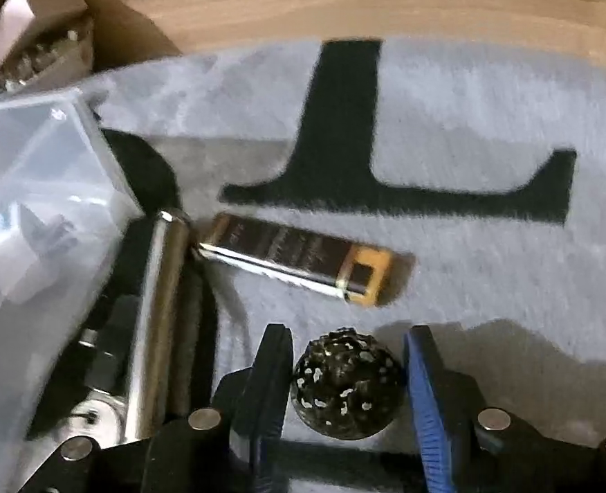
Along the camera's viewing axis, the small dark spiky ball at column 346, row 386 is 10.6 centimetres out.
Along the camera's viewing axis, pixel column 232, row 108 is 24.2 centimetres out.
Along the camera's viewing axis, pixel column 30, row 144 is 18.1 centimetres out.
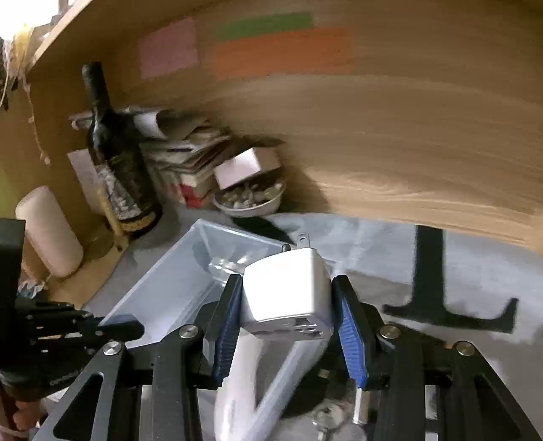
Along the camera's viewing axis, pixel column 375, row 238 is 31.1 centimetres out.
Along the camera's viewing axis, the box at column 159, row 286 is 23.3 centimetres out.
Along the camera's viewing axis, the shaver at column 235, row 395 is 16.6 centimetres out.
